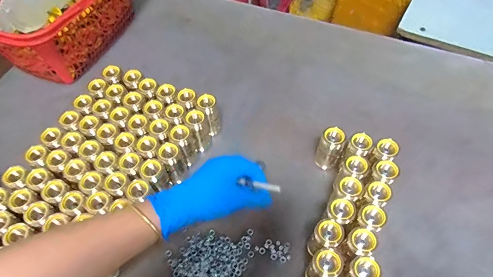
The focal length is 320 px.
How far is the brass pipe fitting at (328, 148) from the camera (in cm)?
43.8
